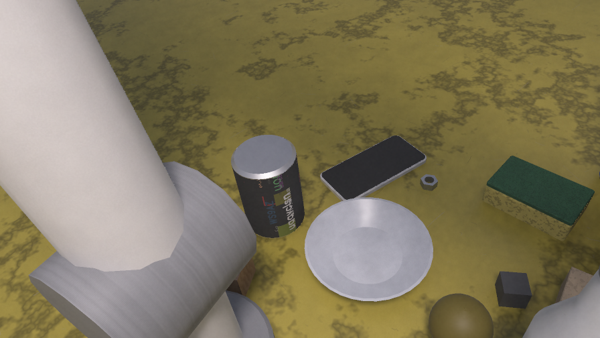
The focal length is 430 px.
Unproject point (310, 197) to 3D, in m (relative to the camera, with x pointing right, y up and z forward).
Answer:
(0.014, -0.038, 0.579)

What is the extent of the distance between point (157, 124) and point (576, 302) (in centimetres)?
65.0

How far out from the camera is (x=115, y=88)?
22.4cm

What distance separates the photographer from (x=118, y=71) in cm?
88.8

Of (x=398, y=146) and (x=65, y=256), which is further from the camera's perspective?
(x=398, y=146)

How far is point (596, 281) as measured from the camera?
0.230 m

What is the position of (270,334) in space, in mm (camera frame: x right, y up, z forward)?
(-28, -157, 410)

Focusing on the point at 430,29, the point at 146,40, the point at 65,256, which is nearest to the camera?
the point at 65,256

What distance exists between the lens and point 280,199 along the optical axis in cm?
48.7

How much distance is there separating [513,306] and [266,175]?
0.939 ft

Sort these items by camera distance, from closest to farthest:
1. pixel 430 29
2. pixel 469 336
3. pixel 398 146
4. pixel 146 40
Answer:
pixel 469 336, pixel 398 146, pixel 430 29, pixel 146 40

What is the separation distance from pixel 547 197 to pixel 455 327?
0.706 ft

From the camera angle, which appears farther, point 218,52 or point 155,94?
point 218,52

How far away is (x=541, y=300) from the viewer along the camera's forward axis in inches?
17.45

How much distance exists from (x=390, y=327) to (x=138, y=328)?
0.274 meters

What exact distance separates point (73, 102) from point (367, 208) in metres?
0.393

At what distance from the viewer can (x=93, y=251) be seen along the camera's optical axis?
9.41 inches

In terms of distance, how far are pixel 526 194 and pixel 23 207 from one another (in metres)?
0.492

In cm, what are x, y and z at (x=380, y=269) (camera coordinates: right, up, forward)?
(9.0, -11.2, 48.4)

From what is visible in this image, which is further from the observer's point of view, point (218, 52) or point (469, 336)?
point (218, 52)

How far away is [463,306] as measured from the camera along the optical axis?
1.272ft

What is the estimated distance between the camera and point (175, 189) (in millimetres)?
275

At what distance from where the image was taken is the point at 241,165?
1.552 ft
